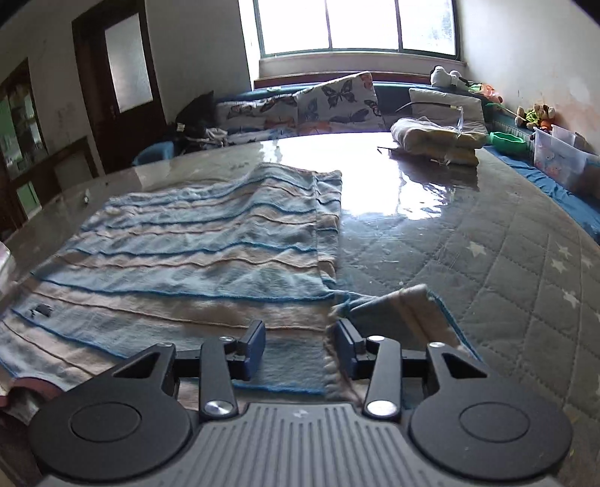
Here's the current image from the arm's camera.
Can you estimate how far the surface at (107, 78) is from the grey quilted mattress at (506, 262)?
(A) 174 centimetres
(B) 605 centimetres
(C) 1126 centimetres
(D) 325 centimetres
D
Which is nearer to the camera, would you say: the grey quilted mattress at (506, 262) or the surface at (144, 139)?
(A) the surface at (144, 139)
(B) the grey quilted mattress at (506, 262)
B
What is the depth separation between the surface at (154, 325) and the surface at (141, 159), the farther of the two?
(A) 25 centimetres
(B) 54 centimetres
(C) 117 centimetres
C
Estimate depth: the surface at (504, 75).
(A) 301 centimetres
(B) 145 centimetres
(C) 70 centimetres
(D) 627 centimetres
B
What is the distance between the surface at (141, 159) and the surface at (154, 325), measured point to point?
(A) 39 centimetres
(B) 156 centimetres
(C) 78 centimetres
B
Work out how far the surface at (515, 104) is from the camera's viewpoint.
(A) 145 centimetres
(B) 306 centimetres
A
depth of the surface at (533, 270)
(A) 9 centimetres
(B) 19 centimetres
(C) 4 centimetres
(D) 2 centimetres
B
Find the distance between the surface at (107, 78) and the camera.
(A) 582 centimetres
(B) 328 centimetres
(C) 1035 centimetres
(D) 184 centimetres
D
